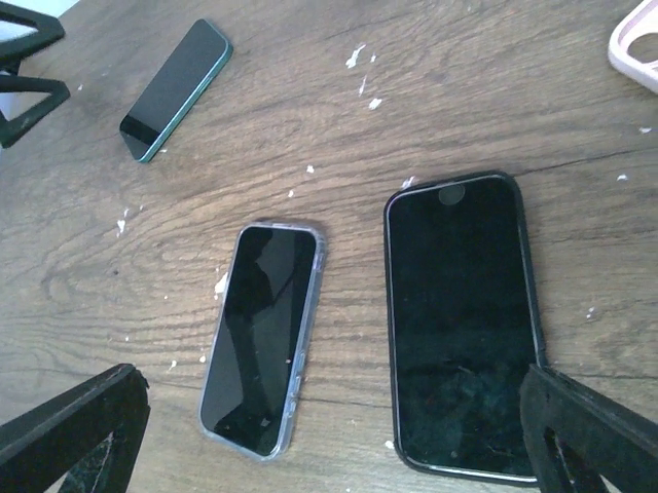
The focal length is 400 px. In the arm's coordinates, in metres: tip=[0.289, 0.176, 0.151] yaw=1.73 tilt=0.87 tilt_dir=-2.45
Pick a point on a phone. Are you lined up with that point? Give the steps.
Phone: at (204, 50)
Where the gripper would land, going straight down: (464, 377)
Offset right in the picture: about -0.213 m
Offset up in the picture: about 0.288 m
Picture right, in the arm's axes = (cos(yaw), sin(yaw)) = (cos(1.73), sin(1.73)) = (-0.159, 0.987)
Picture up, in the arm's axes = (-sin(yaw), cos(yaw)) = (-0.987, -0.159)
Move = offset right * picture right + offset up * picture up = -0.213 * (-0.159, 0.987) + 0.288 * (-0.987, -0.159) = (-0.250, -0.256) m
Target = tip + move = (0.289, 0.176) + (-0.250, -0.256) = (0.039, -0.080) m
Length of the move = sqrt((-0.250)^2 + (-0.256)^2) = 0.358 m
Lined up (within 0.02 m)? 0.358 >= 0.02, so no
